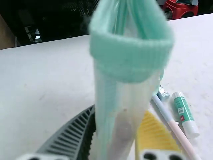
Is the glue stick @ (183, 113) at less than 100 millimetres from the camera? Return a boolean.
False
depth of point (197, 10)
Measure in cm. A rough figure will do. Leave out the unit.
147
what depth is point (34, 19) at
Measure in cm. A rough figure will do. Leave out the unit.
53
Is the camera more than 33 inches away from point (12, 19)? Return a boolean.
True
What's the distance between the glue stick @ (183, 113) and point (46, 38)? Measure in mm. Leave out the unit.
555
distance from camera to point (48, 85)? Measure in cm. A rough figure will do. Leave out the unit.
32
